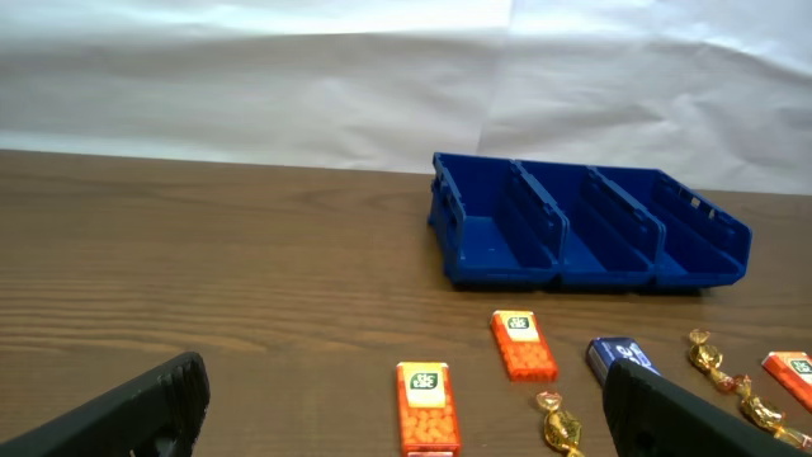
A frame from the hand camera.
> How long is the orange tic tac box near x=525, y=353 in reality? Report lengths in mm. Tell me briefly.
Roughly 60 millimeters.
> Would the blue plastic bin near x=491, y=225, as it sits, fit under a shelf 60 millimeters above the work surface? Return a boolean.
False
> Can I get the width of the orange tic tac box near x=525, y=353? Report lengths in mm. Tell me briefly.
Best guess: 38 millimeters.
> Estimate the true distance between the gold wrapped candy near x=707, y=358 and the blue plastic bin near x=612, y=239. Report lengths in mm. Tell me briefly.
My estimate is 145 millimeters.
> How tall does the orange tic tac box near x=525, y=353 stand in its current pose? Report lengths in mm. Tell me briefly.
Its top is 17 millimeters up.
